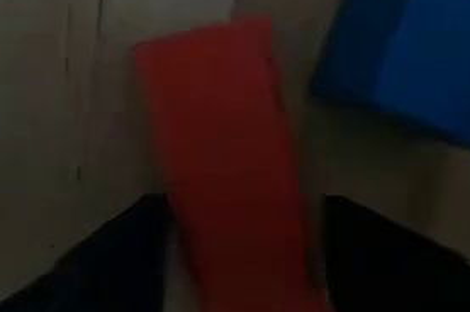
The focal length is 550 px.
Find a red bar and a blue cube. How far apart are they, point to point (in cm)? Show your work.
Red bar: pixel (231, 195), depth: about 9.3 cm
Blue cube: pixel (452, 34), depth: about 7.7 cm
Offset across the image: about 3.9 cm
Depth offset = 9.3 - 7.7 = 1.6 cm
Distance = sqrt(offset across the image^2 + depth offset^2) = sqrt(3.9^2 + 1.6^2) = 4.2 cm
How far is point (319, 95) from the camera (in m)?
0.10
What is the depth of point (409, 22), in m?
0.08
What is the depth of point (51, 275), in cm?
7.1
